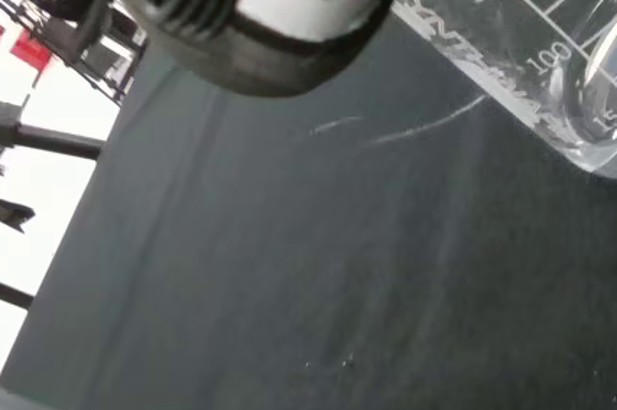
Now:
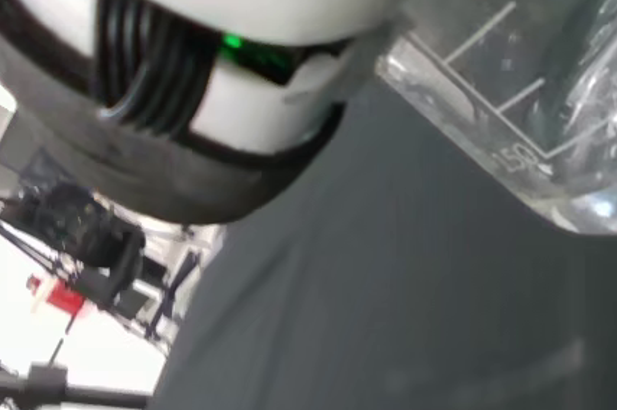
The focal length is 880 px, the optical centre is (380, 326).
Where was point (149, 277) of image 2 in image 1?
[118, 34]
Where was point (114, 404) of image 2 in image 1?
[68, 150]
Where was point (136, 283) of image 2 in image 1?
[104, 39]
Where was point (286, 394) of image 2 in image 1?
[227, 142]
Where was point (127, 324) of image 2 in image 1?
[95, 83]
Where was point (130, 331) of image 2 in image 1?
[98, 90]
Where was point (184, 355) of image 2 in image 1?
[137, 105]
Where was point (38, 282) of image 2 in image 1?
[2, 30]
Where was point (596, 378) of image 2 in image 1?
[488, 123]
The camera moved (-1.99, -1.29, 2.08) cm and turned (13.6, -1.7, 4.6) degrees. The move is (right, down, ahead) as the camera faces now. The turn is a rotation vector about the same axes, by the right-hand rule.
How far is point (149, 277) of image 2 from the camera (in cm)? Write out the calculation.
Match in image 1: (118, 34)
Lens distortion: small
Corrected for the turn = (118, 34) rotated by (-13.6, 1.7, -4.6) degrees = (144, 273)
Disparity in x = 144 - 149 = -5 px, too small to triangulate
Depth by eye ~ 459.4 cm
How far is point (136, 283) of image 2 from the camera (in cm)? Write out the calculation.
Match in image 1: (104, 39)
Lens distortion: small
Corrected for the turn = (104, 39) rotated by (-13.6, 1.7, -4.6) degrees = (131, 279)
Disparity in x = 131 - 136 = -5 px, too small to triangulate
Depth by eye ~ 479.8 cm
